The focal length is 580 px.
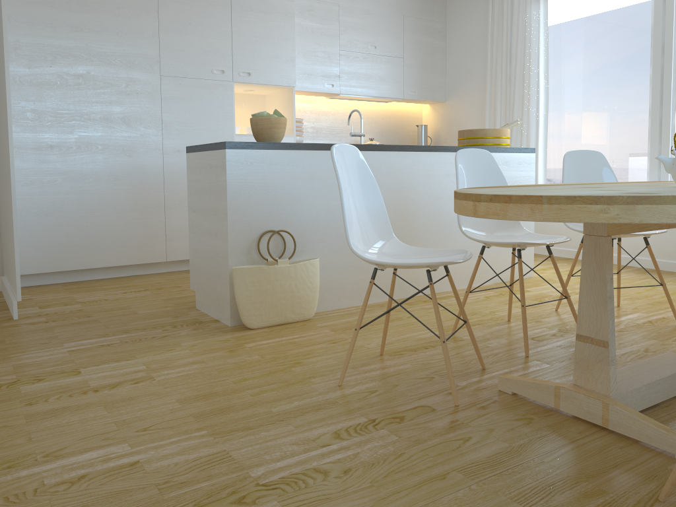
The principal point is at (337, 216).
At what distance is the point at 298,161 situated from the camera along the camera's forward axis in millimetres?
3177

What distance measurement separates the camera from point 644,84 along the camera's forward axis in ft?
15.4

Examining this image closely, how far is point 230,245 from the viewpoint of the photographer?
9.81 ft

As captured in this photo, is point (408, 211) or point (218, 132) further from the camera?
point (218, 132)

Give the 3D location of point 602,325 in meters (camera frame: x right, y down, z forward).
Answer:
(0.81, 0.33, 1.79)

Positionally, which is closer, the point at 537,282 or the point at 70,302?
the point at 70,302

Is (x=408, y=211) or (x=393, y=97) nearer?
(x=408, y=211)

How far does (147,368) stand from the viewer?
7.79ft

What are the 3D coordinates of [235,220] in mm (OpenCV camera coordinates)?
(-526, 18, 2995)

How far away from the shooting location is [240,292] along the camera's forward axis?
9.54 ft

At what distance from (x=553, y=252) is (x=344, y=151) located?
369cm

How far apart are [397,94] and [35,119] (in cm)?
343

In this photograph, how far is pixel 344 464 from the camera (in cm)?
158

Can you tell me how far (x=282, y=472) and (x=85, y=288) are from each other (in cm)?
300

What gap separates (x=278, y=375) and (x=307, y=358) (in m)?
0.23

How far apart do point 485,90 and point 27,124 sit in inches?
162

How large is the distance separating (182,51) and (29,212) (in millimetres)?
1661

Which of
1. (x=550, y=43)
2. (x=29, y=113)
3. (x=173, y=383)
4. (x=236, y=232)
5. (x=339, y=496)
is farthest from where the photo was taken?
(x=550, y=43)

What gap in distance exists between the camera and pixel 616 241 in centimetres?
486

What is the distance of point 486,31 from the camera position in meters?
5.82

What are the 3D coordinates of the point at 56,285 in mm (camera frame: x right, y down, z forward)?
(-2024, 495, 4200)

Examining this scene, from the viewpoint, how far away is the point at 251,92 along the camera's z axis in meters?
5.47

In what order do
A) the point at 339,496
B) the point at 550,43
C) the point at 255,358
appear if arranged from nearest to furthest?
the point at 339,496 < the point at 255,358 < the point at 550,43
